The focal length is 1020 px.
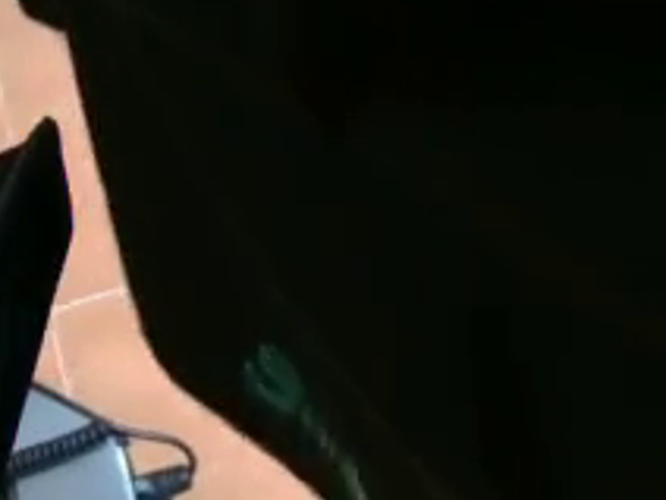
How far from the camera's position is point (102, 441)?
899 mm

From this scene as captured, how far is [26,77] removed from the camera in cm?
136.3

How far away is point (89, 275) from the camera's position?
4.050 ft

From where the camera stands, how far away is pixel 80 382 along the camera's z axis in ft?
3.956
